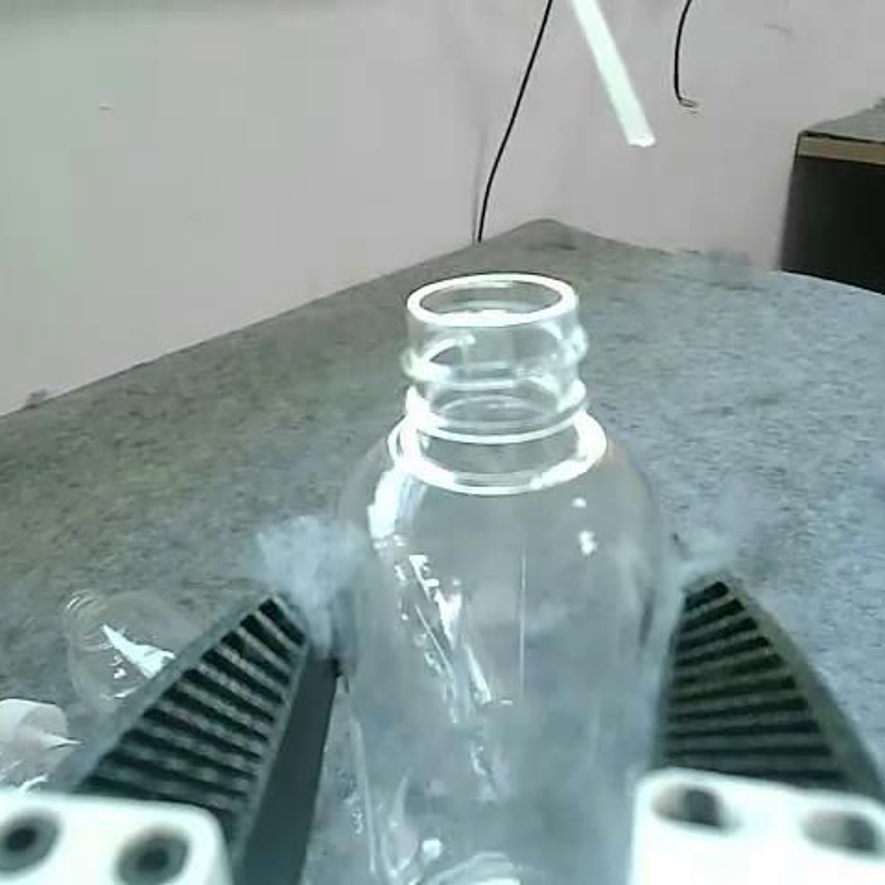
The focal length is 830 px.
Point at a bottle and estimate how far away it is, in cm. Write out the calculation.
Position in the image: (126, 635)
Edges: (71, 674), (157, 597)
Size in pixels = sqrt((157 - 71)**2 + (674 - 597)**2) = 115 px
Physical size ~ 4.4 cm
Distance from the camera = focal length * physical size / size in pixels = 830 * 4.4 / 115 = 31.8 cm
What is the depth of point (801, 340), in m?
0.514
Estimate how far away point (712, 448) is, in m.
0.412
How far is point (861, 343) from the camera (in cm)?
50.4
